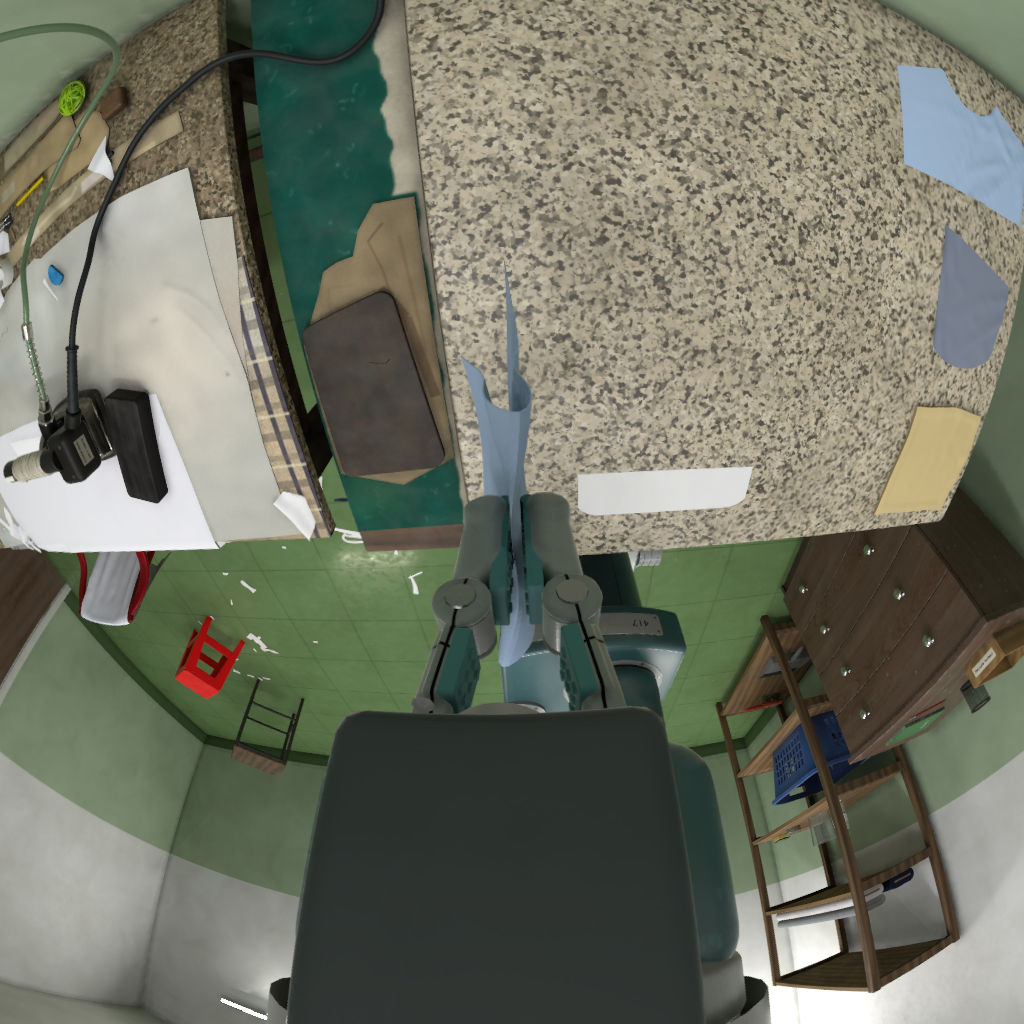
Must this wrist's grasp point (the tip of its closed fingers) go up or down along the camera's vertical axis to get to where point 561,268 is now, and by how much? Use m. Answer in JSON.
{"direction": "up", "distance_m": 0.245}

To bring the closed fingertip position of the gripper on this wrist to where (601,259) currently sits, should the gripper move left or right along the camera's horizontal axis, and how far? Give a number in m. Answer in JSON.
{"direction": "right", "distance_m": 0.086}

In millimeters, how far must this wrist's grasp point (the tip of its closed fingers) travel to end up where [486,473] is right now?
30

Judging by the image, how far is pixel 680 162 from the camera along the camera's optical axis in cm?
32.1

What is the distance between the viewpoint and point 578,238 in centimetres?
37.6

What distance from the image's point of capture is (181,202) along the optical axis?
297 mm

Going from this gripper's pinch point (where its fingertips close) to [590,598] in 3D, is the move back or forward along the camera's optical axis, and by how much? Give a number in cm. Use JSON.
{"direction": "back", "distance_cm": 2.9}

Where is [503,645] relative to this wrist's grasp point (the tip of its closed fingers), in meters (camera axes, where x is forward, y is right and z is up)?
(0.013, -0.004, -0.033)

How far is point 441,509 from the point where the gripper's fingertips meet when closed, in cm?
50.4

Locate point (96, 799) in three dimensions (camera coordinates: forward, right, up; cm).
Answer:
(167.4, -281.8, -195.0)

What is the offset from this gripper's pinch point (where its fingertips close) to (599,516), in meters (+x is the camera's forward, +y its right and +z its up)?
(0.463, 0.113, 0.002)

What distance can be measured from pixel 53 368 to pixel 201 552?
1524 millimetres

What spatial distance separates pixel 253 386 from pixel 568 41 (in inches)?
19.02

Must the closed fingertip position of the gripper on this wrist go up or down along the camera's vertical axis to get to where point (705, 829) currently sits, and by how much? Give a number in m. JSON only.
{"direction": "down", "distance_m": 0.032}

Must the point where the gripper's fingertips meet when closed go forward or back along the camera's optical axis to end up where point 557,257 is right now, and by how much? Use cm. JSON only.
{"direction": "forward", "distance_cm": 26.9}

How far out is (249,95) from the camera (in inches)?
12.96

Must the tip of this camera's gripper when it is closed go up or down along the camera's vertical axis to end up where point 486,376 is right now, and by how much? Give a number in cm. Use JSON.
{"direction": "up", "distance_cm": 15.2}

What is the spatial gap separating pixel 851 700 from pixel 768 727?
1650mm

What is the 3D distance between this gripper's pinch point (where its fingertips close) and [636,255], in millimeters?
389

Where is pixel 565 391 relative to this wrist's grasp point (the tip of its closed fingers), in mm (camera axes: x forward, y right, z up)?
(358, 57, 139)
